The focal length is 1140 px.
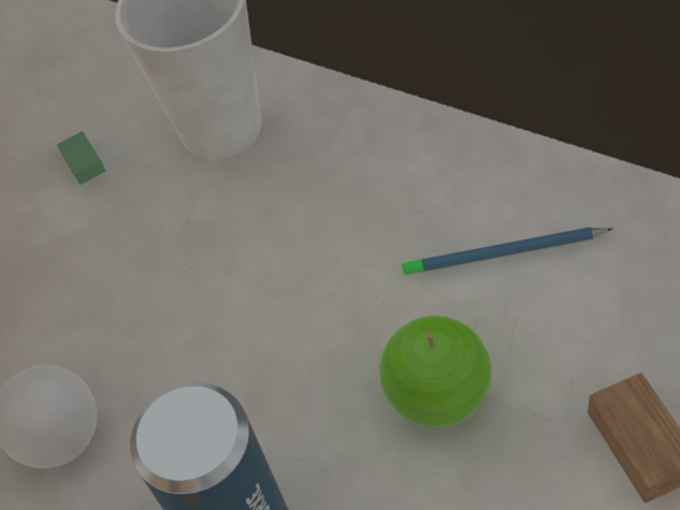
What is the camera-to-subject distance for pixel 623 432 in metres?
0.583

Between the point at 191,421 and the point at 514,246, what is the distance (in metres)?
0.260

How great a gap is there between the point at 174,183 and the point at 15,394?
0.200 metres

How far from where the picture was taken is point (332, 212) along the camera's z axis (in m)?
0.719

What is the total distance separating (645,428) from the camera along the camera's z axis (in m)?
0.583

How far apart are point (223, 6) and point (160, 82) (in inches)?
2.75

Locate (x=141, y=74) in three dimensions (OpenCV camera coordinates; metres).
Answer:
(-0.142, -0.129, 0.815)

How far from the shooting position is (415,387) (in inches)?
23.07

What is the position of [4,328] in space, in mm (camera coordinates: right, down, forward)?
(-208, 45, 702)

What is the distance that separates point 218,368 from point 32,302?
13.6 cm

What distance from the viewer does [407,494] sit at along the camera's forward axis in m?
0.603

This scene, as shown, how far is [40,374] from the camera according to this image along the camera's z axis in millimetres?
615

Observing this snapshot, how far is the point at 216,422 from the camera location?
19.34 inches

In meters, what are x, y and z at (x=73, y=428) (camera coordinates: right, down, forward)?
(-0.143, 0.094, 0.609)

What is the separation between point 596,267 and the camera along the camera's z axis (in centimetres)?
66.8

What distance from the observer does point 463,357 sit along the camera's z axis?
0.588 meters

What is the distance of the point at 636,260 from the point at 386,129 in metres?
0.187
